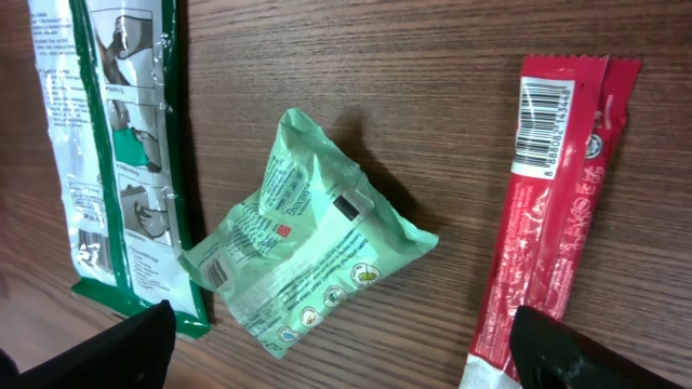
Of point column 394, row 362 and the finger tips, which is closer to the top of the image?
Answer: The finger tips are closer to the top edge than point column 394, row 362.
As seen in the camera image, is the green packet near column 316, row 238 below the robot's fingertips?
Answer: No.
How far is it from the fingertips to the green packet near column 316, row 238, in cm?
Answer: 5.8 centimeters from the fingertips.
